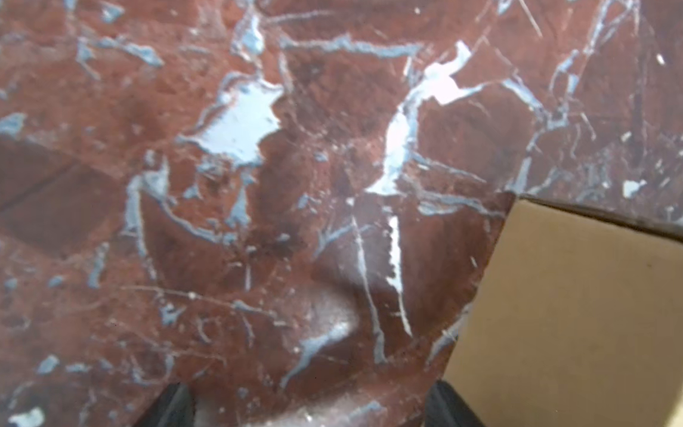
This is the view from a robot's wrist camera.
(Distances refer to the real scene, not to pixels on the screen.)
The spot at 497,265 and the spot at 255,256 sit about 7 cm from each other.
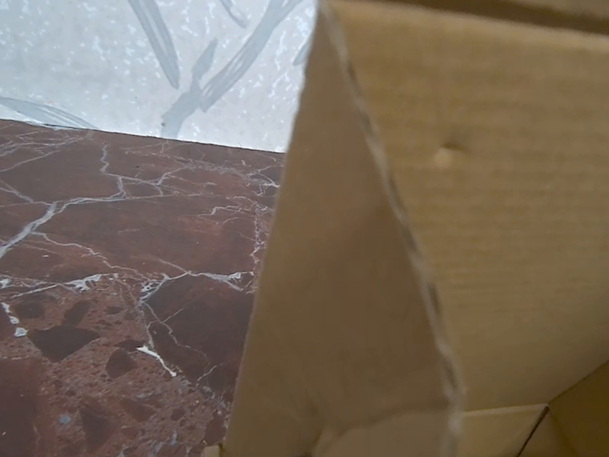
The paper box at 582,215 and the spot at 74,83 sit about 49 cm from each other.
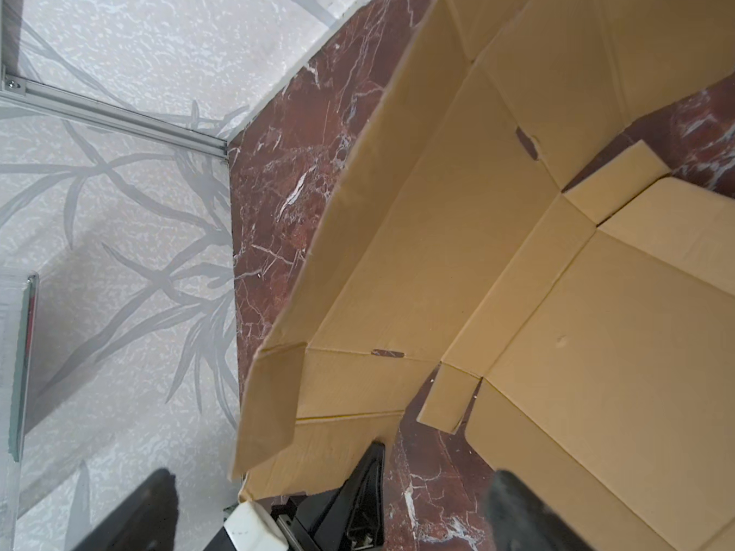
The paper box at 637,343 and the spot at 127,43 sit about 73 cm from each other.
